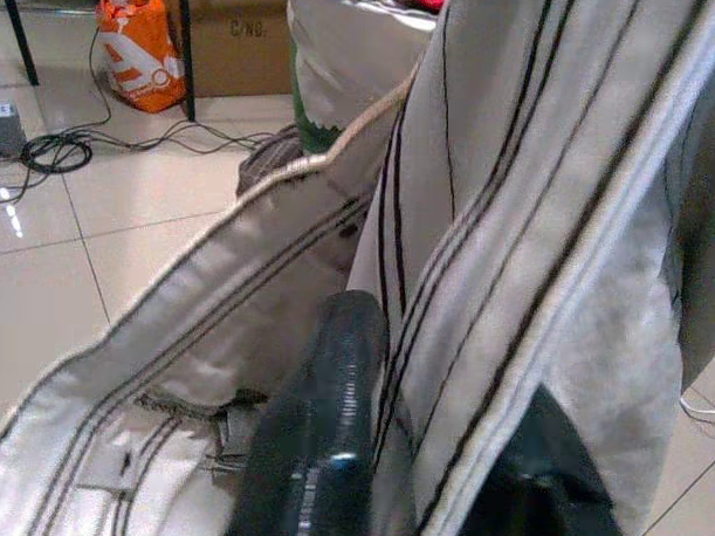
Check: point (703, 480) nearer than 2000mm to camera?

Yes

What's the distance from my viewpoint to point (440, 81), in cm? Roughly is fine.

11cm

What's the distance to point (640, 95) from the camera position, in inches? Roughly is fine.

2in

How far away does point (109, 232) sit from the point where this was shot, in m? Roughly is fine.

1.08m

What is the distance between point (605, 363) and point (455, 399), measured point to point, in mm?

51mm

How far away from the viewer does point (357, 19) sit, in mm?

512mm

